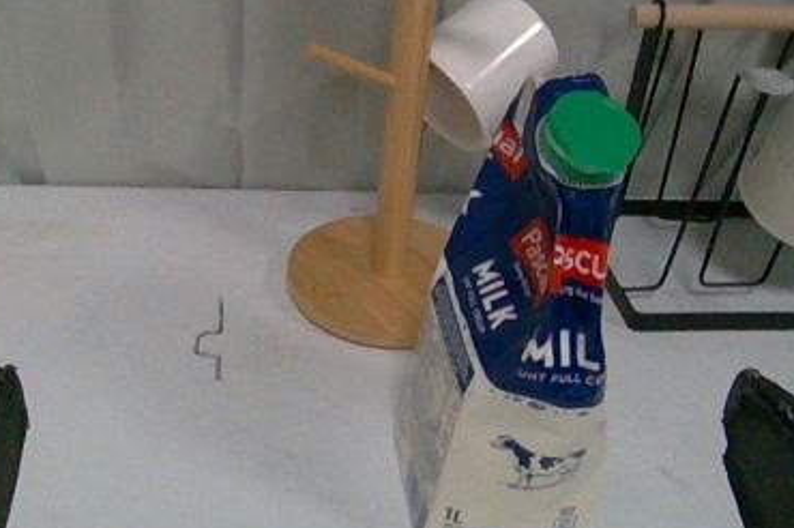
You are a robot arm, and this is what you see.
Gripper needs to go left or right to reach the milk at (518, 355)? Right!
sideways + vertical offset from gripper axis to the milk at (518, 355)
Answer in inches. It's 3 inches to the right and 5 inches down.
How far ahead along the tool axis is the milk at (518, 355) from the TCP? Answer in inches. 6 inches ahead.
